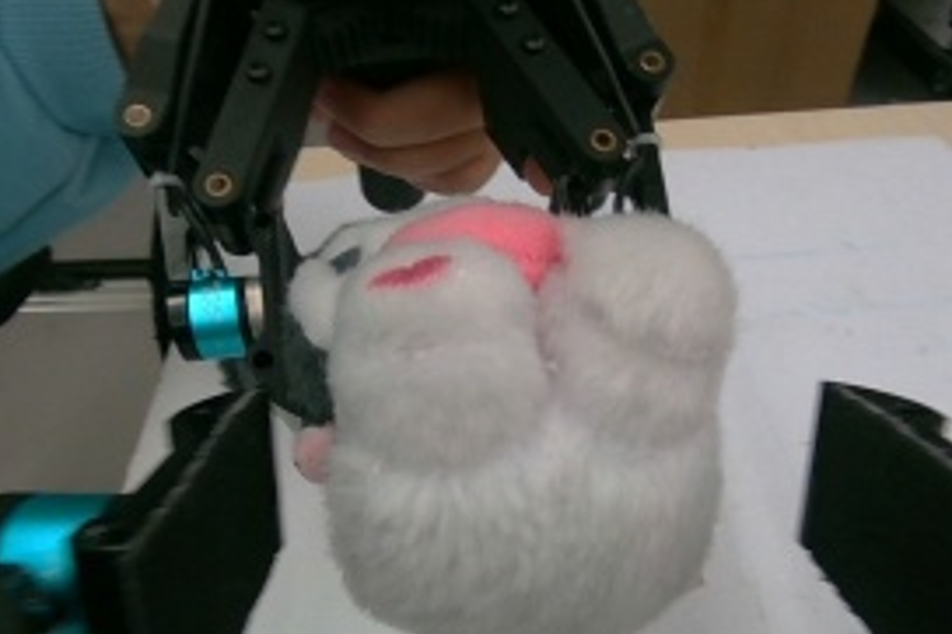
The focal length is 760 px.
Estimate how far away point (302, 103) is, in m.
0.163
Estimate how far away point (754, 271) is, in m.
0.433
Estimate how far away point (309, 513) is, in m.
0.328
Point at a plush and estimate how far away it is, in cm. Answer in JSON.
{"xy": [519, 327], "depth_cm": 7.4}
